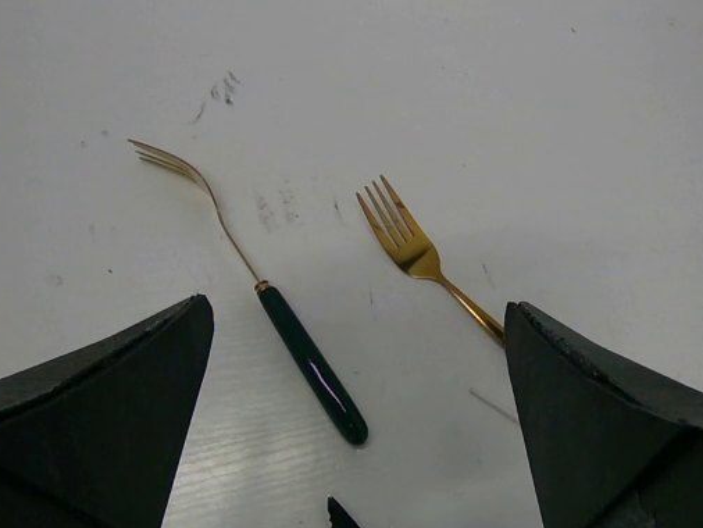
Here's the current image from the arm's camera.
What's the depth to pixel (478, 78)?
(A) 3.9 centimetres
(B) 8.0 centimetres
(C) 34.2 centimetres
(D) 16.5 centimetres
(C) 34.2 centimetres
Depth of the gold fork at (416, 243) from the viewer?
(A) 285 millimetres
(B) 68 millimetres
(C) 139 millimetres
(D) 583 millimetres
(A) 285 millimetres
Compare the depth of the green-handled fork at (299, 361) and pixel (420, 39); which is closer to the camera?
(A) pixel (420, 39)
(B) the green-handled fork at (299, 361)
(B) the green-handled fork at (299, 361)
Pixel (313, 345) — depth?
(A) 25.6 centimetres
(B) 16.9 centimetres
(A) 25.6 centimetres
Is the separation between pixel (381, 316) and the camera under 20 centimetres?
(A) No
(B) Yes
(A) No
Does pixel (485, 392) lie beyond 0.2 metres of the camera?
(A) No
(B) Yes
(B) Yes
